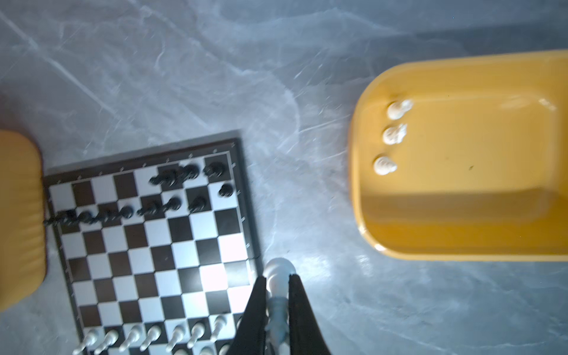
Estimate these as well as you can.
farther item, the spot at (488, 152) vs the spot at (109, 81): the spot at (109, 81)
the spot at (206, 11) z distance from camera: 25 centimetres
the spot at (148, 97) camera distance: 27 centimetres
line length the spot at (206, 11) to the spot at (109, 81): 16 centimetres
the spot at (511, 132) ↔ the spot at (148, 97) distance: 44 centimetres
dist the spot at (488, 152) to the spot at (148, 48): 43 centimetres
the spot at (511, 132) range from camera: 22 centimetres
